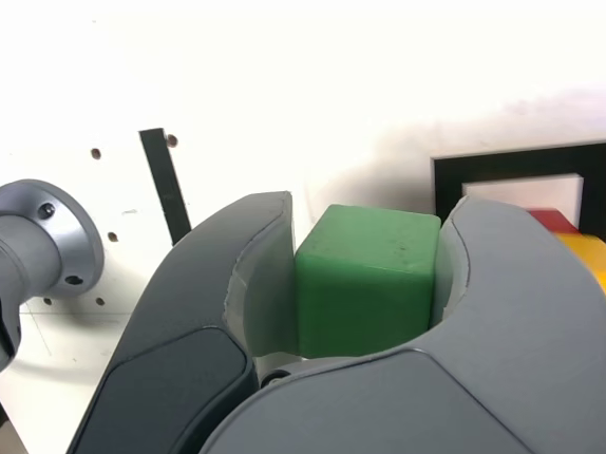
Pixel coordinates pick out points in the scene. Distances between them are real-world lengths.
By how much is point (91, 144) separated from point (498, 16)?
271 millimetres

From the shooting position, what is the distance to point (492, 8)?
0.214 m

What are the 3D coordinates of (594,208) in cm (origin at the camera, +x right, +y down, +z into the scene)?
(16.9, -1.1, 24.1)

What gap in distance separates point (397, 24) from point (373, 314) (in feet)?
0.589

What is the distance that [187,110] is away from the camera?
0.885 ft

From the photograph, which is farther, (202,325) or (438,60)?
(438,60)

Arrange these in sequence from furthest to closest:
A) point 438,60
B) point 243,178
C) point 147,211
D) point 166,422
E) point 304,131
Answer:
point 147,211, point 243,178, point 304,131, point 438,60, point 166,422

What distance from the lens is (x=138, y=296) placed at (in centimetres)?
34.1

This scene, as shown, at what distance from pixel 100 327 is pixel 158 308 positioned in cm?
33.5

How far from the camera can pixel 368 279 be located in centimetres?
10.7

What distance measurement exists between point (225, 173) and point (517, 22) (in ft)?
0.621

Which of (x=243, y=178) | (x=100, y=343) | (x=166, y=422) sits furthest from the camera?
(x=100, y=343)

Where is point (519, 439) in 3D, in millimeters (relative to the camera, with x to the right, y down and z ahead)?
(27, 26, 51)

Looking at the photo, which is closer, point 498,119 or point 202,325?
point 202,325

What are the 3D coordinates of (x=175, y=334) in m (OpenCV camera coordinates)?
(-0.023, 0.019, 0.073)

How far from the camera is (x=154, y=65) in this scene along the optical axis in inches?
10.34

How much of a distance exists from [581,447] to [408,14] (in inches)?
8.84

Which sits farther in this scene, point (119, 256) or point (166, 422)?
point (119, 256)

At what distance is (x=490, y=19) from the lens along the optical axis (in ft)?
0.710

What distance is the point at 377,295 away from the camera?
108mm

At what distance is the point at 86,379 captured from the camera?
40.0cm

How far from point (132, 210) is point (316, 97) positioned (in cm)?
16.3

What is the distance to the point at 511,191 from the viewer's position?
0.810 feet
